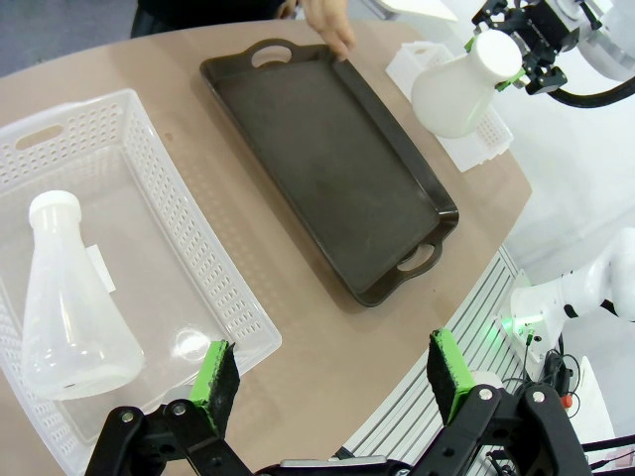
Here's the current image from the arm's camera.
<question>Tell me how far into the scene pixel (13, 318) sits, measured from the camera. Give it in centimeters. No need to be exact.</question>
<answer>I'd say 24 cm.</answer>
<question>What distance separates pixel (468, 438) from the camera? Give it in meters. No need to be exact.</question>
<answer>0.07 m from the camera.</answer>
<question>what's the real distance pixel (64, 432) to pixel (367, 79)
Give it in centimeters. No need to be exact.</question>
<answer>~70 cm</answer>
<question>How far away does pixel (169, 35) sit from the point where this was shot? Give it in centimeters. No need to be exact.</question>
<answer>Around 44 cm.</answer>
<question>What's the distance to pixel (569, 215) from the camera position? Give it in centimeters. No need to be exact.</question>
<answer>Roughly 133 cm.</answer>
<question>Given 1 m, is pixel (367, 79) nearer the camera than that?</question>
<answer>Yes.</answer>
